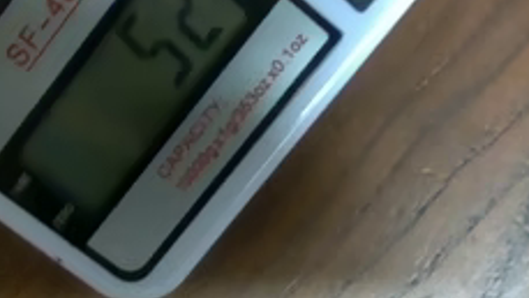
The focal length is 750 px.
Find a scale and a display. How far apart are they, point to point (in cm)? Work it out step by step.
Scale: pixel (95, 17), depth: about 14.6 cm
Display: pixel (116, 109), depth: about 15.1 cm
Difference across the image: about 1.8 cm
Depth difference = 15.1 - 14.6 = 0.5 cm
Straight-line distance = sqrt(difference across the image^2 + depth difference^2) = sqrt(1.8^2 + 0.5^2) = 1.9 cm
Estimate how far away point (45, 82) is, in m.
0.148
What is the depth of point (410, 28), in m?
0.165
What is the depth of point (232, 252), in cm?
17.4
